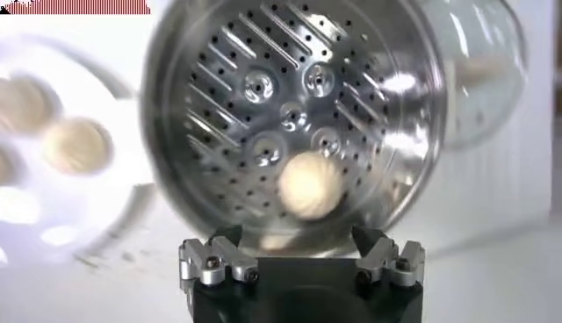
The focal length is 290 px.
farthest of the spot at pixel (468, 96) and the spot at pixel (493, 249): The spot at pixel (468, 96)
